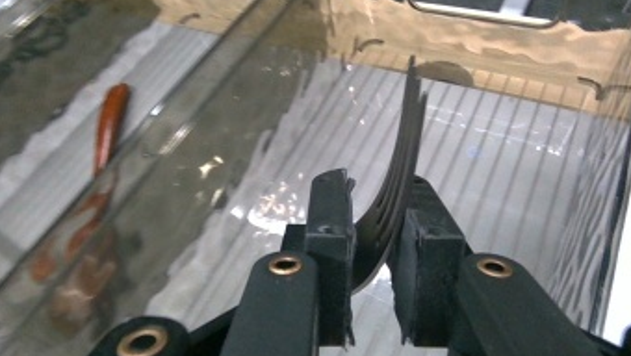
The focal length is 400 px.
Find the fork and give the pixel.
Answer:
(398, 173)

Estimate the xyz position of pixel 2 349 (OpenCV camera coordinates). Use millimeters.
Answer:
(-101, 55, 133)

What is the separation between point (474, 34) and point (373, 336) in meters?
0.18

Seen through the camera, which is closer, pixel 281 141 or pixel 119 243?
pixel 119 243

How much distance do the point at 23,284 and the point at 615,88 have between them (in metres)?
0.26

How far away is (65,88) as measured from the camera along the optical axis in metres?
0.30

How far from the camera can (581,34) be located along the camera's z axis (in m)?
0.20

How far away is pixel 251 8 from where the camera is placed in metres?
0.20

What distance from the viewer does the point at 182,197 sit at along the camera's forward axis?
18.6cm

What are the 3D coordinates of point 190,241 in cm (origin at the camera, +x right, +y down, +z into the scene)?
(-6.1, 3.1, 20.1)

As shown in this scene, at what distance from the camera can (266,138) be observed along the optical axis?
8.71 inches

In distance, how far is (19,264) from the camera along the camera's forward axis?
0.484 ft

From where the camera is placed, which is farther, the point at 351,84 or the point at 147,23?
the point at 147,23

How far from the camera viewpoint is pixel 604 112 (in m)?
0.19

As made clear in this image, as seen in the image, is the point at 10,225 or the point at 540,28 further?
the point at 10,225

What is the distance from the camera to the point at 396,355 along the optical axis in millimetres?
172

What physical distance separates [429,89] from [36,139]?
27.7 cm
